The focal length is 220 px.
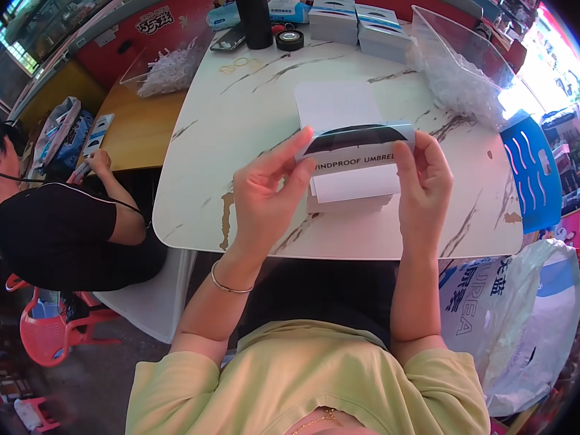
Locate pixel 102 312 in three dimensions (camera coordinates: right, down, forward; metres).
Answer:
(-0.945, 0.488, 0.747)

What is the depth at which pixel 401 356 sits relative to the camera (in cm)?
24.7

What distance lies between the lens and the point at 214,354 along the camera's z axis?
0.862 ft

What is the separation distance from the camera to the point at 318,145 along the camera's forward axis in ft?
0.649

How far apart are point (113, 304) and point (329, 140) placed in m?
0.961

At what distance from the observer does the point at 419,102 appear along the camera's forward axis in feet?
1.245

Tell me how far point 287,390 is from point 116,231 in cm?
49.3

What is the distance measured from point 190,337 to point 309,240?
0.223 metres

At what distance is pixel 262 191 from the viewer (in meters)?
0.199

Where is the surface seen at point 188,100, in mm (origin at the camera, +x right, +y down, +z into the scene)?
(-222, -261, 407)

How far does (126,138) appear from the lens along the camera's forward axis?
2.097 feet

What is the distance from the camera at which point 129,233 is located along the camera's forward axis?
465 mm

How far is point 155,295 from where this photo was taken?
2.046ft

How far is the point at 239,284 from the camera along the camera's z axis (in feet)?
0.810

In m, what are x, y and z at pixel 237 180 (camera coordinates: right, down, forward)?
(-0.048, -0.034, 0.197)
